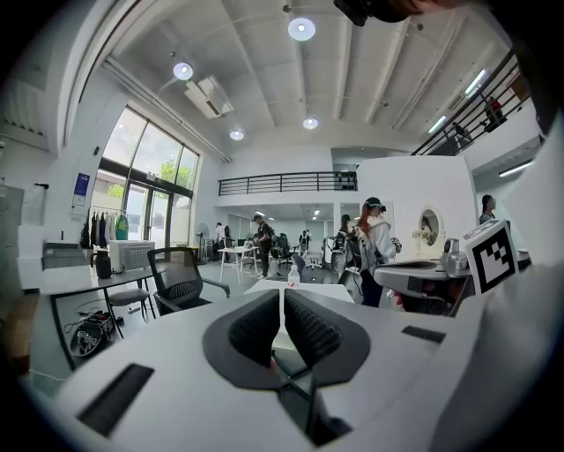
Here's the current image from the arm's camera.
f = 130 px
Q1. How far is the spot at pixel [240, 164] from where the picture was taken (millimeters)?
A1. Estimated at 6381 millimeters.

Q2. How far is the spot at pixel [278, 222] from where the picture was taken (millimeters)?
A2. Estimated at 7946 millimeters.

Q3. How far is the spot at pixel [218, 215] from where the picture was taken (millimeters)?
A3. Estimated at 6516 millimeters.

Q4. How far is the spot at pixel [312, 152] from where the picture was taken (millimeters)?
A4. Estimated at 5819 millimeters.

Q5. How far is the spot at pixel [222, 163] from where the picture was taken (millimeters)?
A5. Estimated at 6575 millimeters.

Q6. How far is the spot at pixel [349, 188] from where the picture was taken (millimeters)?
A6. Estimated at 5751 millimeters.

